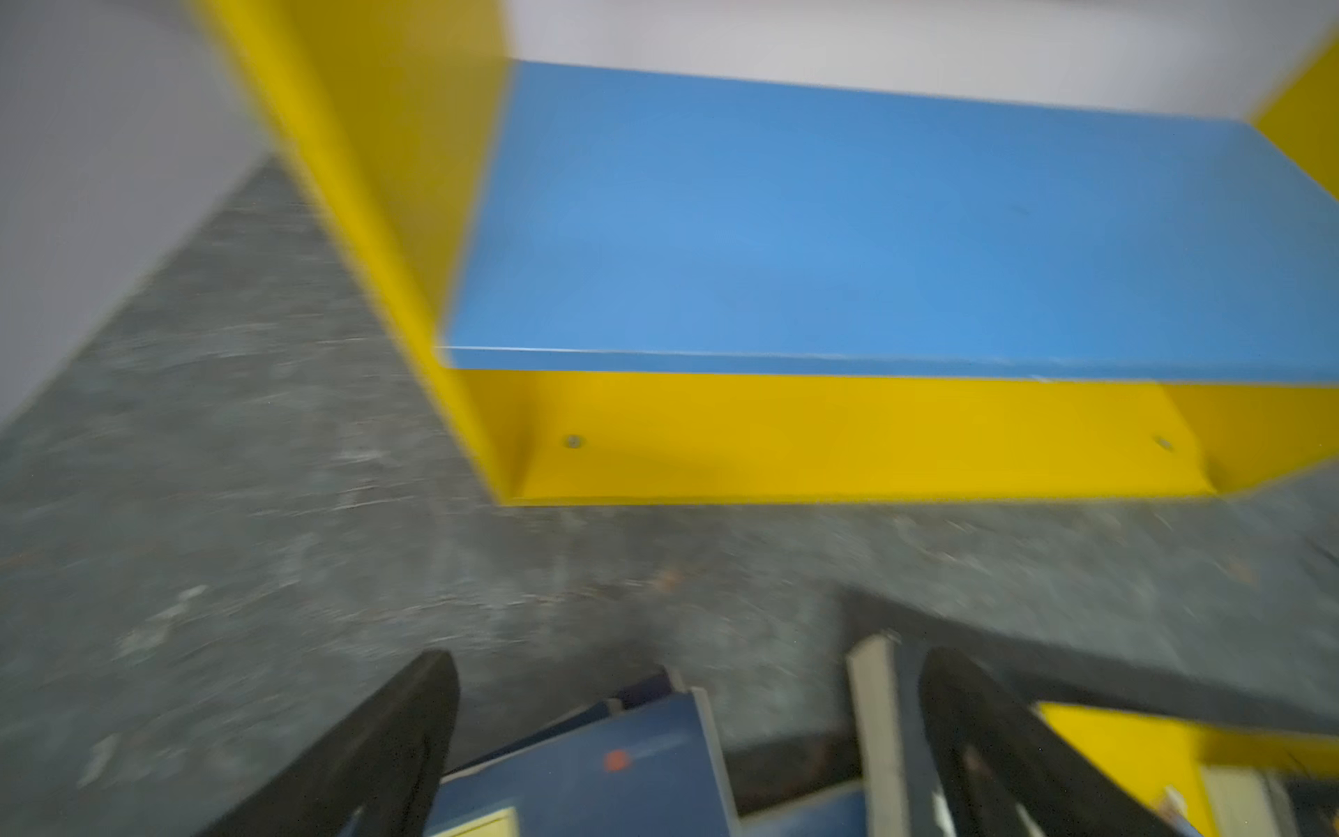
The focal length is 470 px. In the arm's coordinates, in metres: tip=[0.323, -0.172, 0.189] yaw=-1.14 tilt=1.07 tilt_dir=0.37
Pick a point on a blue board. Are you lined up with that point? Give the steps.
Blue board: at (713, 224)
Going straight down, the gripper lands at: (643, 719)
Error right in the image ≈ 0.021 m
Error up in the image ≈ 0.178 m
Image right, in the arm's axes = (cos(yaw), sin(yaw)) = (cos(-1.14), sin(-1.14)) = (0.418, -0.909)
Image up, in the arm's axes = (-sin(yaw), cos(yaw)) = (0.909, 0.418)
Move = error right × image right + error up × image up = 0.021 × (0.418, -0.909) + 0.178 × (0.909, 0.418) = (0.171, 0.055) m
Target = tip + move = (0.323, -0.172) + (0.171, 0.055) = (0.494, -0.117) m
Distance to move = √(0.171² + 0.055²) = 0.180 m
Lined up (within 0.02 m)? 0.180 ≥ 0.02, so no
